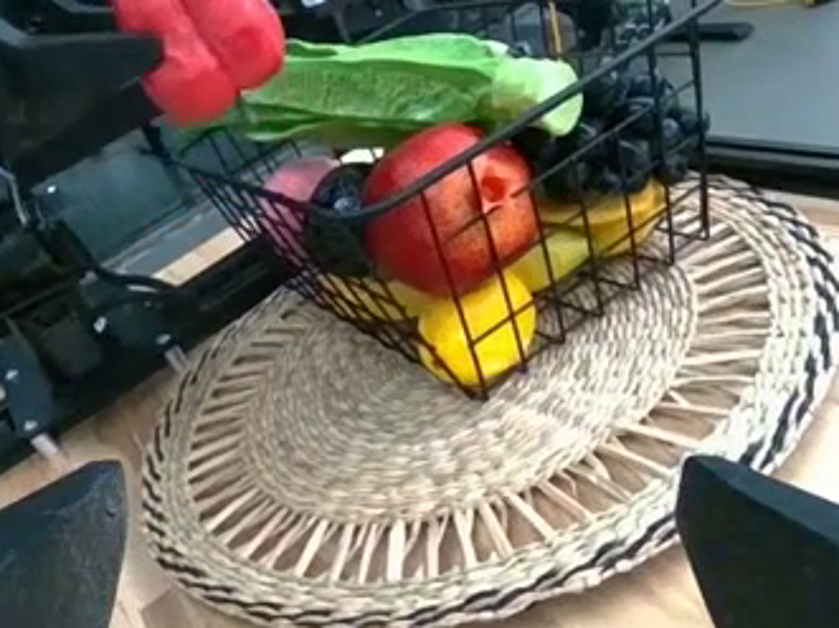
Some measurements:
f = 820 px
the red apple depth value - 35.4 centimetres
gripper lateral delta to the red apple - right 3.7 centimetres
